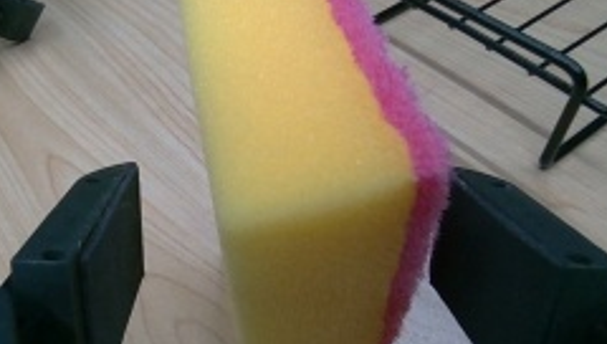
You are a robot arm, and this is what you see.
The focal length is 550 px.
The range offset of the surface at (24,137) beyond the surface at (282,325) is 5.4 in.
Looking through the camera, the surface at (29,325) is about 2.7 in away.
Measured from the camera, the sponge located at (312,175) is 2.7 in away.
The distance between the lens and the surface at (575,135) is 8.7 in.
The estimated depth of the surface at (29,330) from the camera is 2.7 in.
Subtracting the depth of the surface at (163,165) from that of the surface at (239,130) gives -5.5 in.
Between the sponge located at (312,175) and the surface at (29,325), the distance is 1.7 in.
